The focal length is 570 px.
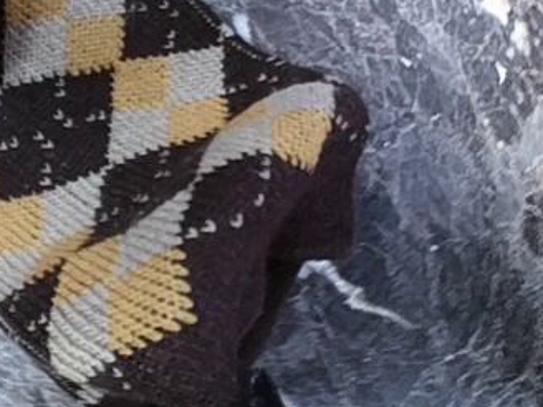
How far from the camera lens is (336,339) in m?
0.142

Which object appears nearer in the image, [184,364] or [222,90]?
[184,364]

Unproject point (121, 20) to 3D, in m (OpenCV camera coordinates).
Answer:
(-0.031, -0.037, 0.109)

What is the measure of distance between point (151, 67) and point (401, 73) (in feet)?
0.223

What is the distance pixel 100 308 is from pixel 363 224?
8.2cm

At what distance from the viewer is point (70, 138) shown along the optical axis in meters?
0.108

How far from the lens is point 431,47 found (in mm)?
149

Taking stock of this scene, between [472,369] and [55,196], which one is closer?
[55,196]

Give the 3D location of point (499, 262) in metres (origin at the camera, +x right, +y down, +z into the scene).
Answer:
(0.068, 0.019, 0.161)

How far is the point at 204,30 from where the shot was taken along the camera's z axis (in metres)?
0.119

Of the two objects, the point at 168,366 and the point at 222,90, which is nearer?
the point at 168,366

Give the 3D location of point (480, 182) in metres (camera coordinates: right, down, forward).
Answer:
(0.061, -0.005, 0.157)

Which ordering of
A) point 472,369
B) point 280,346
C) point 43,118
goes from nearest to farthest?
1. point 43,118
2. point 280,346
3. point 472,369

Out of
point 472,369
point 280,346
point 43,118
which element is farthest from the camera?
point 472,369

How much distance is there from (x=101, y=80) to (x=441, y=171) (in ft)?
0.304

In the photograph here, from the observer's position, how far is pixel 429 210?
150 millimetres

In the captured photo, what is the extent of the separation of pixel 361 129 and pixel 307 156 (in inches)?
0.83

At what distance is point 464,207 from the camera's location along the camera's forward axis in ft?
0.508

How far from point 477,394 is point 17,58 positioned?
15.5 cm

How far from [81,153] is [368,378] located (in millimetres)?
93

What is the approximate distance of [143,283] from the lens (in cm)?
7.8

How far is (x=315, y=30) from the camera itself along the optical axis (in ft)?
0.449

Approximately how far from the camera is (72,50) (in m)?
0.106
